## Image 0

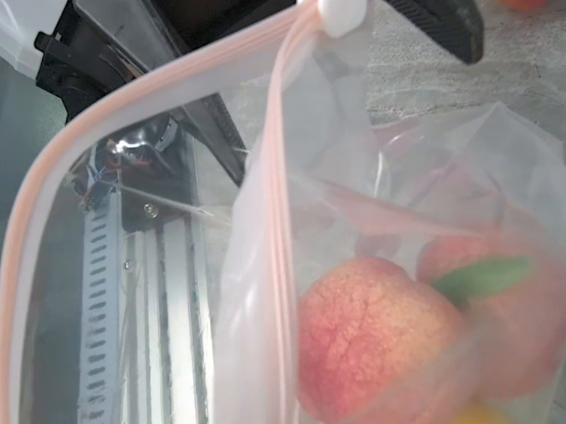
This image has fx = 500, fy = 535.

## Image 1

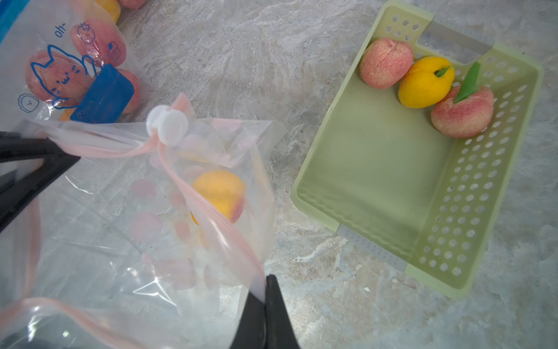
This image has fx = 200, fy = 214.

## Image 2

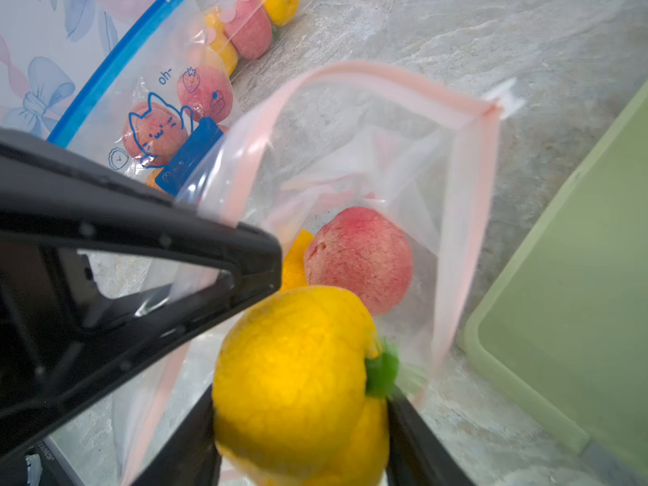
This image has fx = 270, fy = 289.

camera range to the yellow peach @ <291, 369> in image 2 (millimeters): 70
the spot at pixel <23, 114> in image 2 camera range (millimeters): 403
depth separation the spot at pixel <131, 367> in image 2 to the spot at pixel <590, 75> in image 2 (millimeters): 216
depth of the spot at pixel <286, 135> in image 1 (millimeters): 332
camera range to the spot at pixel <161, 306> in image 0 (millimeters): 427
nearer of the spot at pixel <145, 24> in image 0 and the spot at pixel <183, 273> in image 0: spot at pixel <145, 24> in image 0
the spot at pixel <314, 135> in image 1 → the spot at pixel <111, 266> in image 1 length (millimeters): 377
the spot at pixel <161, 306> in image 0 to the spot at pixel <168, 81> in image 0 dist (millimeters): 334
